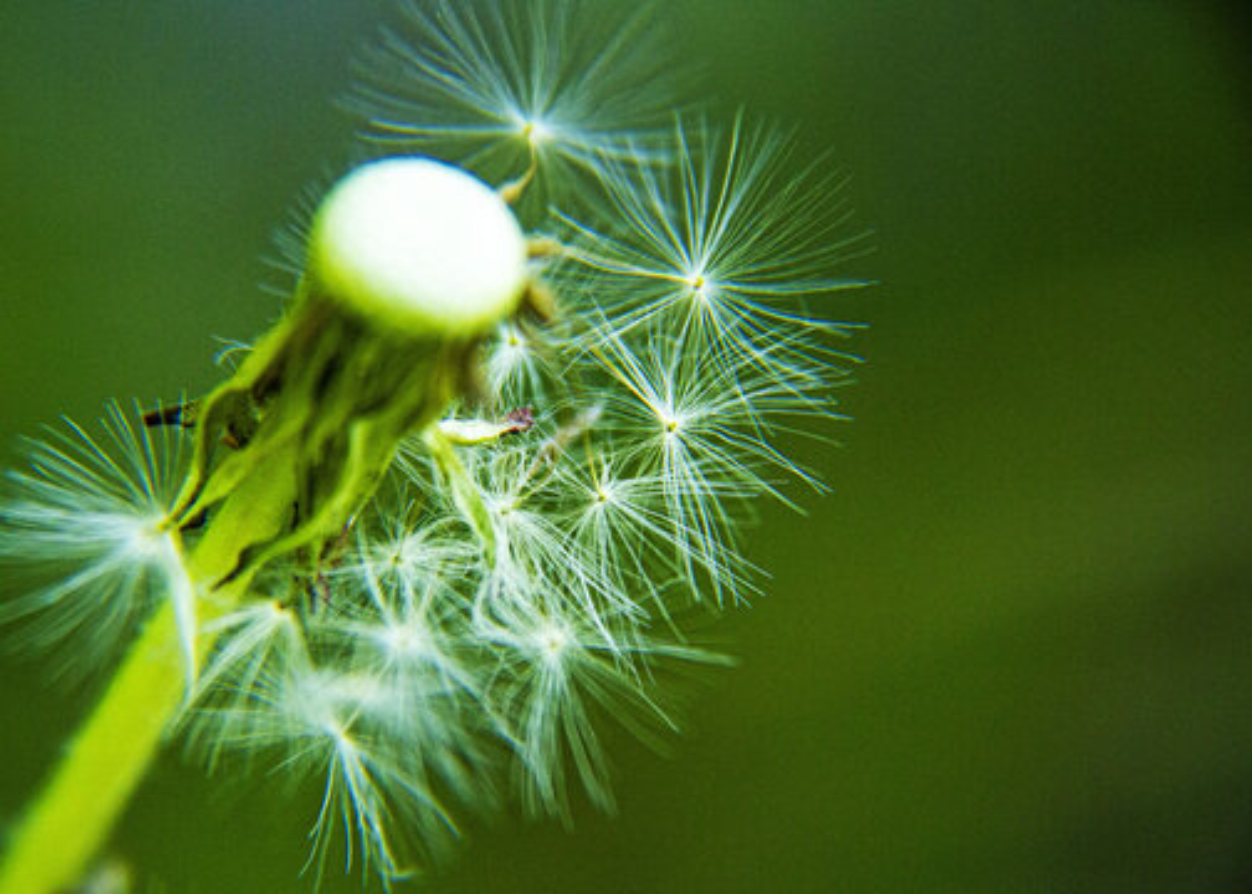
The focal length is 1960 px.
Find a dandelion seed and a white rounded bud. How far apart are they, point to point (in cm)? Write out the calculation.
Dandelion seed: pixel (724, 252), depth ~ 9.1 cm
White rounded bud: pixel (418, 249), depth ~ 6.5 cm
Gap across the image ~ 1.2 cm
Depth gap = 9.1 - 6.5 = 2.6 cm
Straight-line distance = sqrt(gap across the image**2 + depth gap**2) = sqrt(1.2**2 + 2.6**2) = 2.9 cm
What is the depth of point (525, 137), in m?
0.098
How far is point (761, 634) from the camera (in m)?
0.122
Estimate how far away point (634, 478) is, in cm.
8.9
